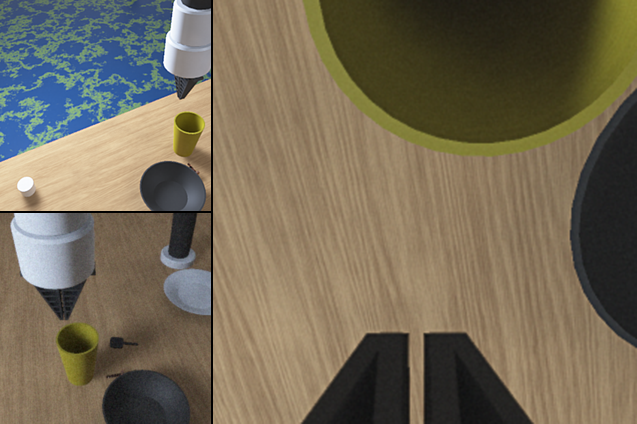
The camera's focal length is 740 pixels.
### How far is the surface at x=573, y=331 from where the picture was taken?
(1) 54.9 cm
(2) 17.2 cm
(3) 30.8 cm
3

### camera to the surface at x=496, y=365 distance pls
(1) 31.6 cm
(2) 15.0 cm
1

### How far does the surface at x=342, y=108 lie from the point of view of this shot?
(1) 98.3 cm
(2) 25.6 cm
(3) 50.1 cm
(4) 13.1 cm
2

